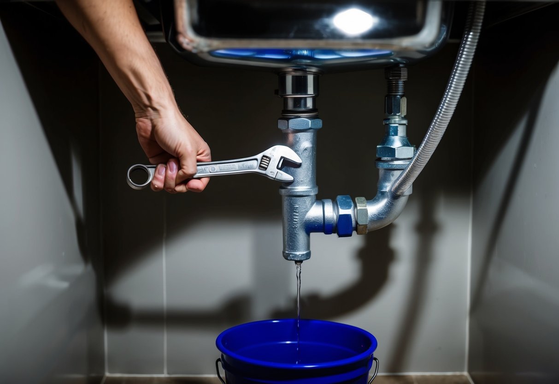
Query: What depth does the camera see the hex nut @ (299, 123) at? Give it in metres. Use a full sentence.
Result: The hex nut @ (299, 123) has a depth from the camera of 1.173 metres.
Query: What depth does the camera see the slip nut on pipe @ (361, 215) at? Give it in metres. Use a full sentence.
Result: The slip nut on pipe @ (361, 215) has a depth from the camera of 1.201 metres.
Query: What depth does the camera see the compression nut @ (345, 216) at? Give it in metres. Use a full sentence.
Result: The compression nut @ (345, 216) has a depth from the camera of 1.194 metres.
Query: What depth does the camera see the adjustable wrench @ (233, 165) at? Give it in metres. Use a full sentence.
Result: The adjustable wrench @ (233, 165) has a depth from the camera of 1.157 metres.
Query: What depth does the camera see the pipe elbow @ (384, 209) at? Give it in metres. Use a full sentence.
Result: The pipe elbow @ (384, 209) has a depth from the camera of 1.209 metres.
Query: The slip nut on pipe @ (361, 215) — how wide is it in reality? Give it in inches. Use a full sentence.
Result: Side to side, the width of the slip nut on pipe @ (361, 215) is about 0.7 inches.
